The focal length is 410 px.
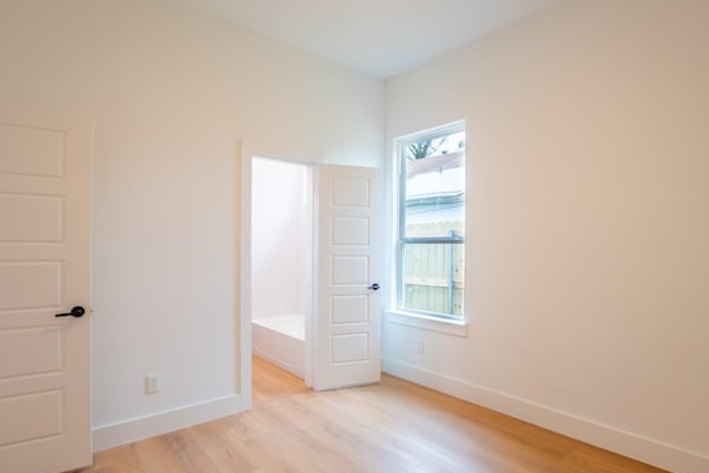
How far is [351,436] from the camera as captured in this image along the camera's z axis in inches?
110

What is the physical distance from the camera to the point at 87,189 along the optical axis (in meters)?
2.46

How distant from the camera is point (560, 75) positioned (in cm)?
291

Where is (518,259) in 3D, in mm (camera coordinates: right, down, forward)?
(1282, 180, 3135)

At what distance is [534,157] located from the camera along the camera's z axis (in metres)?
3.05

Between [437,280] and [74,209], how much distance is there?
9.48ft

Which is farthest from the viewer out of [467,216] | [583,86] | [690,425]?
[467,216]

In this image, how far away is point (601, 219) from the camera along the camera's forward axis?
2.67 metres

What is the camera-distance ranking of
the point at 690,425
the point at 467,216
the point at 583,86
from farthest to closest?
1. the point at 467,216
2. the point at 583,86
3. the point at 690,425

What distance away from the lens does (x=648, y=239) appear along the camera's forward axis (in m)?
2.46

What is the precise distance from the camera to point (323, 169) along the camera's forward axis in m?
3.76

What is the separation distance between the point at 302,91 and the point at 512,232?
2199mm

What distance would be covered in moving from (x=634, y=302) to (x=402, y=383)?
7.06 feet

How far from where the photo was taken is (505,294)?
10.5 ft

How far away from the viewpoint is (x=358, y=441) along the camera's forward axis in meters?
2.72

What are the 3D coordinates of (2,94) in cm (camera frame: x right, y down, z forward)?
(-202, -81, 243)

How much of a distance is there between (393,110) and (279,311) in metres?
3.24

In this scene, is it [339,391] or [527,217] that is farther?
[339,391]

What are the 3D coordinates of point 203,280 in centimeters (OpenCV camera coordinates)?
(-113, 34, 311)

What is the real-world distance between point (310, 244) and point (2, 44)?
246 centimetres

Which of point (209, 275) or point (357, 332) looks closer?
point (209, 275)

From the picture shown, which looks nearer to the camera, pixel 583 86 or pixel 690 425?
pixel 690 425

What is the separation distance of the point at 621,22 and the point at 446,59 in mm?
1441
